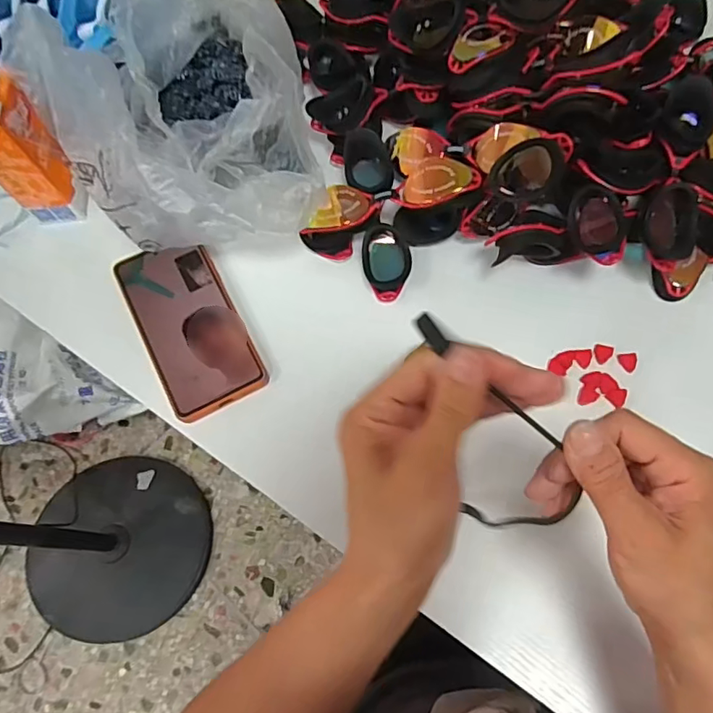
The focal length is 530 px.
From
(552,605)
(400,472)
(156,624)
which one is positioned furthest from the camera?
(156,624)

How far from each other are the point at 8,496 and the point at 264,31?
1.263 m

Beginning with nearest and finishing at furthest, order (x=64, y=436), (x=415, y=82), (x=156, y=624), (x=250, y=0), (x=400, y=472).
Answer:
(x=400, y=472), (x=250, y=0), (x=415, y=82), (x=156, y=624), (x=64, y=436)

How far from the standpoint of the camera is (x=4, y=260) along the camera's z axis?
0.539 meters

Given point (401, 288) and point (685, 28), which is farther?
point (685, 28)

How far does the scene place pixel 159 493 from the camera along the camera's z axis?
1200 millimetres

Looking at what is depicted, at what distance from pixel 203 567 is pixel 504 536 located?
92.5cm

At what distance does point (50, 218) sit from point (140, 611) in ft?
2.952

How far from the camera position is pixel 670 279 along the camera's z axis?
0.426 metres

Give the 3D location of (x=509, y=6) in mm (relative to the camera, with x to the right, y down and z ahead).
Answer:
(129, -282, 449)

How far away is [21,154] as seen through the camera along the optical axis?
0.475m

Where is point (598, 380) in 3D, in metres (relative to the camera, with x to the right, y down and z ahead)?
(0.201, 0.022, 0.415)

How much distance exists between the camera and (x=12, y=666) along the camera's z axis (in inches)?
45.22

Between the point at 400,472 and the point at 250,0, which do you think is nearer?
the point at 400,472

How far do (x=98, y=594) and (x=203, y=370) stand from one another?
93.4cm

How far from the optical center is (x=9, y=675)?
1129 millimetres

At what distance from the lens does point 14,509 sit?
1.279 m

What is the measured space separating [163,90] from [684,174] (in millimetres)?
476

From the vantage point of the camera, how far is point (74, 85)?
1.424 ft

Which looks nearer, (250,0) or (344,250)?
(250,0)

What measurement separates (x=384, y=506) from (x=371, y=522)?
1.0 cm

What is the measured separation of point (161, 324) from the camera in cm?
46.9

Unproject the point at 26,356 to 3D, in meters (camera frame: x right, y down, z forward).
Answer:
(-0.569, 0.010, 1.032)
